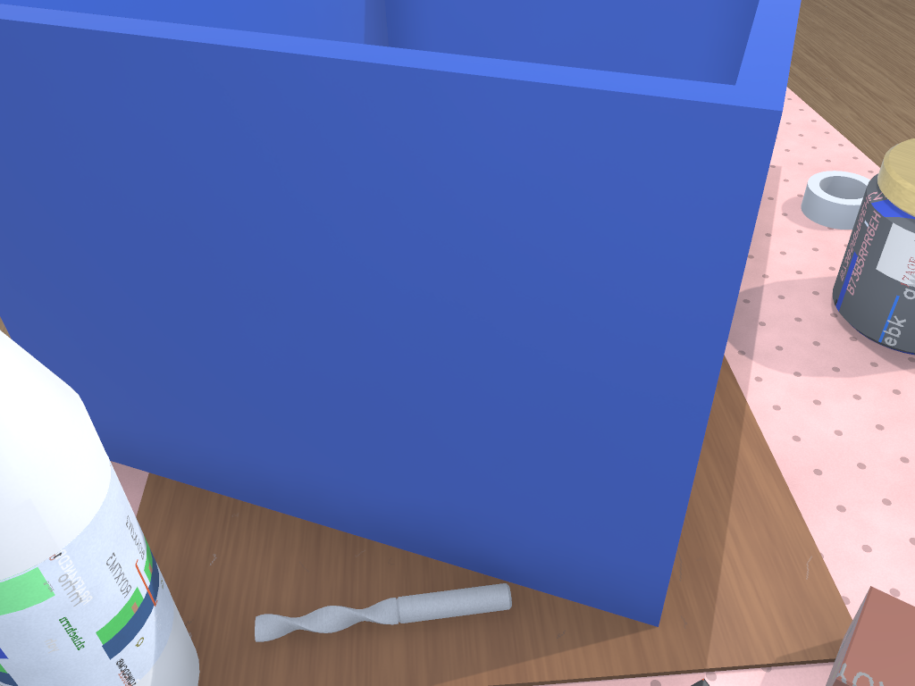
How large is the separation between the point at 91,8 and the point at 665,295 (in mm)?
287

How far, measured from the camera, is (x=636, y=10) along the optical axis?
1.833 ft

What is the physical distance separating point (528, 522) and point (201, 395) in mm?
146

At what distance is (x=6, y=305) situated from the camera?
0.35 meters

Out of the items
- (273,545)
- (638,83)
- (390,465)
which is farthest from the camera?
(273,545)

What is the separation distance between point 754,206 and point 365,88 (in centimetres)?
10.7

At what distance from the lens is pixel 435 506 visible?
0.33 metres

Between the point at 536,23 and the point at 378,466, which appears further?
the point at 536,23

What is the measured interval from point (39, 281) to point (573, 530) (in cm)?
23.6

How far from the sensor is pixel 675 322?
233 millimetres

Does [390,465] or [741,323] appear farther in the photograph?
[741,323]

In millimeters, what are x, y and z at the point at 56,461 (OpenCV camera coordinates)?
(-107, 32, 217)

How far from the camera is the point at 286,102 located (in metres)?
0.23

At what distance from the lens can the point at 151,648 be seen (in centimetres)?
27.6

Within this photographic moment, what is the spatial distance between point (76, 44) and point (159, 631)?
193mm

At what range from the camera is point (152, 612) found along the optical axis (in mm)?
274

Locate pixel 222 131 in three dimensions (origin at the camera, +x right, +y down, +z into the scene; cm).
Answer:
(-7.2, -6.5, 24.9)

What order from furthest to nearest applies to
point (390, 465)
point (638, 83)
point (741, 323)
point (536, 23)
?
point (536, 23) → point (741, 323) → point (390, 465) → point (638, 83)

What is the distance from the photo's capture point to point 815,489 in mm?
383

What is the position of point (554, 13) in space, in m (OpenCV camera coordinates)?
(0.069, -0.235, 0.580)

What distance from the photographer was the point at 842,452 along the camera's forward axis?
400 millimetres

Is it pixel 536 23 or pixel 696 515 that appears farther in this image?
pixel 536 23

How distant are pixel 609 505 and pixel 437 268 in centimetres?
10.9
